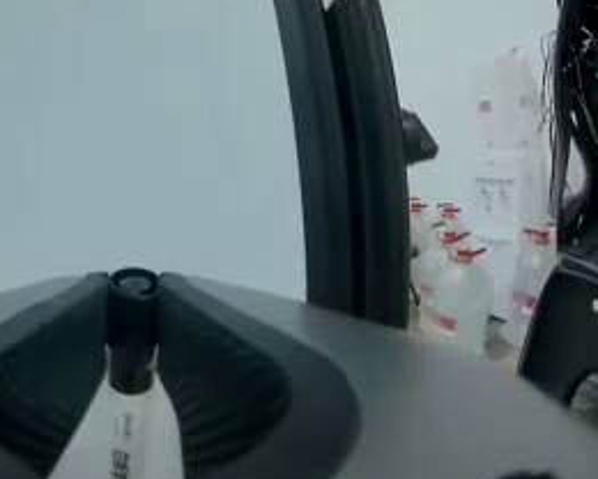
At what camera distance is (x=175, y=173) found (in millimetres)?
136

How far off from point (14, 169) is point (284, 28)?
137mm

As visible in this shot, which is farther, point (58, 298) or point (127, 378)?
point (127, 378)

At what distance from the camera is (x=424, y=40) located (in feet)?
7.88

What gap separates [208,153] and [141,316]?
0.223 feet

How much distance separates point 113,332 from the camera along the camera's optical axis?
0.347 feet

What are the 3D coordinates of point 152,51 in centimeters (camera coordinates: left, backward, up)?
(5.5, -12.0, 7.5)

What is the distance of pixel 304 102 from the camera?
13.8 cm

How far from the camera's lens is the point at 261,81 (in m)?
0.13

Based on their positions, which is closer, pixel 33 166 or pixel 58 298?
pixel 58 298

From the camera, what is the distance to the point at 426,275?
2100 millimetres

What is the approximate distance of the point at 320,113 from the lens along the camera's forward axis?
0.14 metres

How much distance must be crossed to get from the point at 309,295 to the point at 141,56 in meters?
0.12

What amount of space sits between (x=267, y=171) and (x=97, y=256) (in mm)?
82

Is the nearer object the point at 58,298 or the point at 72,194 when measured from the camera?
the point at 58,298

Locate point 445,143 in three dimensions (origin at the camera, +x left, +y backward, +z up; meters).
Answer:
(-1.028, -2.518, 0.582)

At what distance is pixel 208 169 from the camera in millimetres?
138
